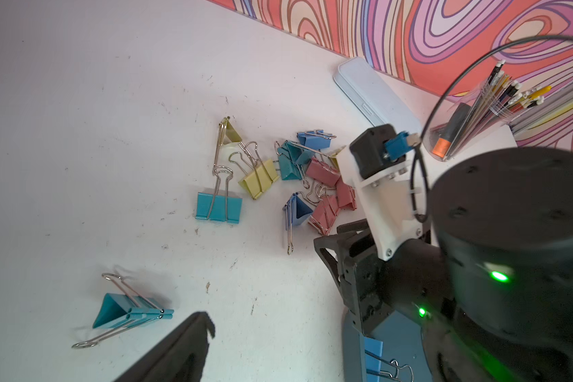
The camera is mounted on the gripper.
Input: how much left or right till im lined up with the teal binder clip at [126, 312]
A) left 15.6 cm B) right 15.6 cm
Output: A) left 15.6 cm
Input: Please tell me the depth of the teal binder clip at [126, 312] as seen from the camera.
A) 37.0 cm B) 9.6 cm C) 18.9 cm
Output: C) 18.9 cm
